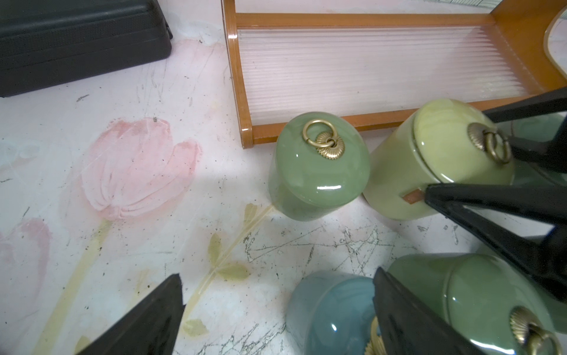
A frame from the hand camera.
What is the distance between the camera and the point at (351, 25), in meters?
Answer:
0.310 meters.
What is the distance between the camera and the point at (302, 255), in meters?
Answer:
0.197 meters.
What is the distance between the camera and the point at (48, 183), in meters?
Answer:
0.188 meters.
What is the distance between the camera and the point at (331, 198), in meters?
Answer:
0.138 meters.
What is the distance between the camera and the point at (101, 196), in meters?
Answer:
0.190 meters.
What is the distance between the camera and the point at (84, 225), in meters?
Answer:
0.180 meters.
